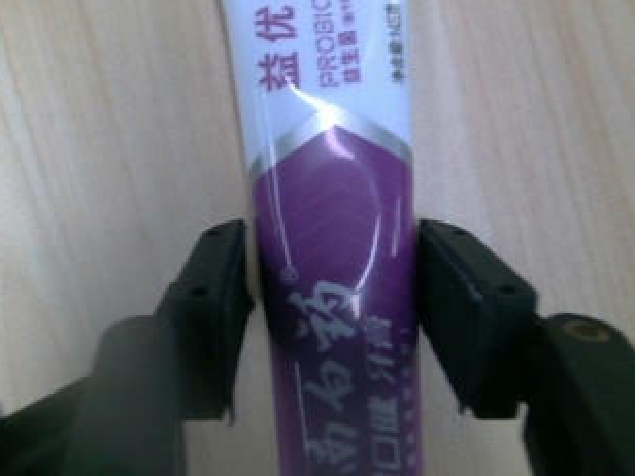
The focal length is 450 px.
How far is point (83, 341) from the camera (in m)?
0.113
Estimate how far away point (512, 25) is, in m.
0.110
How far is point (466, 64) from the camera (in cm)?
11.1
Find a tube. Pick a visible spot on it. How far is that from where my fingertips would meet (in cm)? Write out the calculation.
Where the fingertips would meet: pixel (327, 254), depth: about 11.2 cm
Tube: pixel (330, 167), depth: about 7.7 cm
Ahead = object depth - fingertip depth = 7.7 - 11.2 = -3.5 cm
Right of the fingertips: about -0.2 cm
Down from the fingertips: about -1.7 cm
Total distance = sqrt(ahead^2 + right^2 + down^2) = sqrt((-3.5)^2 + (-0.2)^2 + (-1.7)^2) = 3.9 cm
